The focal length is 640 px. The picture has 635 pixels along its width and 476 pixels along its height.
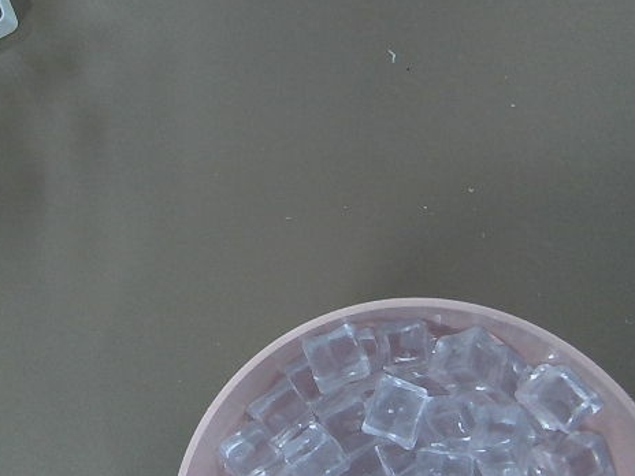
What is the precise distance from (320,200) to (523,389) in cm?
14.6

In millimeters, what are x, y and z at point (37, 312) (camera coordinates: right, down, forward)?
(-165, 44, 367)

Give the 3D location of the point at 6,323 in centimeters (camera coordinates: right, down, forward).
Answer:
(-18.5, 5.1, 36.9)

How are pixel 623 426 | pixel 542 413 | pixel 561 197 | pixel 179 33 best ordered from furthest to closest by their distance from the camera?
pixel 179 33
pixel 561 197
pixel 542 413
pixel 623 426

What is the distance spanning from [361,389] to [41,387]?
0.661 feet

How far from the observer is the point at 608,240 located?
1.101 feet

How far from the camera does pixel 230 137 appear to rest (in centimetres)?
36.2

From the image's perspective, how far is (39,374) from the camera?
364mm

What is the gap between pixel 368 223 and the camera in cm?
35.0

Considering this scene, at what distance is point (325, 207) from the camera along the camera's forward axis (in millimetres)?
353

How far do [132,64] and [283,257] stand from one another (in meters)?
0.14

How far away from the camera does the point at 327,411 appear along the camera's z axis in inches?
11.16

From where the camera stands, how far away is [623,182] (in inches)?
13.27

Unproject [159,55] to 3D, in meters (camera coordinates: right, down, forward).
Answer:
(-0.092, -0.106, 0.371)

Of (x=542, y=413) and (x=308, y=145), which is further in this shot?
(x=308, y=145)

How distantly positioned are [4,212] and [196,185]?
0.12 metres

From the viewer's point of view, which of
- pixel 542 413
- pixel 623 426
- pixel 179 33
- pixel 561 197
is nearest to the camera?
pixel 623 426

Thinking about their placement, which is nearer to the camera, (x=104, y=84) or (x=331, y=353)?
(x=331, y=353)

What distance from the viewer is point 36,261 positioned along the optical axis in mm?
370

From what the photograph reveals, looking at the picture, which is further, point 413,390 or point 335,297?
point 335,297

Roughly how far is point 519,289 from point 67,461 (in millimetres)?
271

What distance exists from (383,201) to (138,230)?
5.54 inches

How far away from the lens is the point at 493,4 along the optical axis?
352 millimetres
